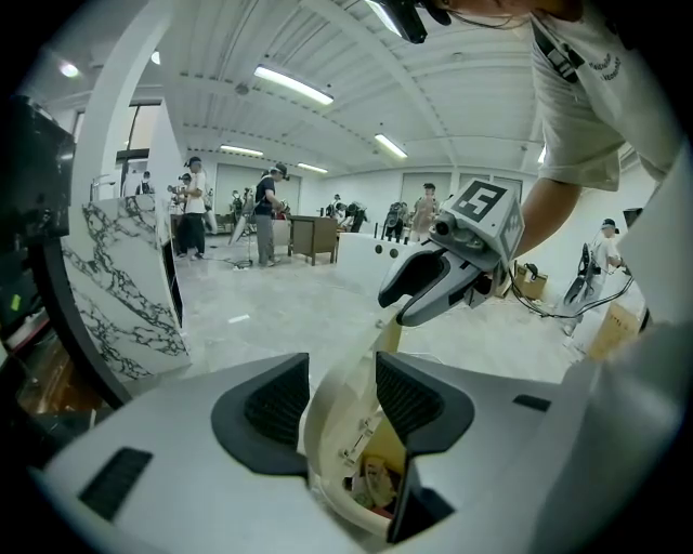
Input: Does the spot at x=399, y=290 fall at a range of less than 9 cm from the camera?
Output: no
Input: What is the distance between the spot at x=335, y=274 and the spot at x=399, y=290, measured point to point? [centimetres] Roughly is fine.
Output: around 220 cm
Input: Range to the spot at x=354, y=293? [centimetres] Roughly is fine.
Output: around 182 cm
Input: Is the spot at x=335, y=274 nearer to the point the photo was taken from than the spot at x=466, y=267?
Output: no
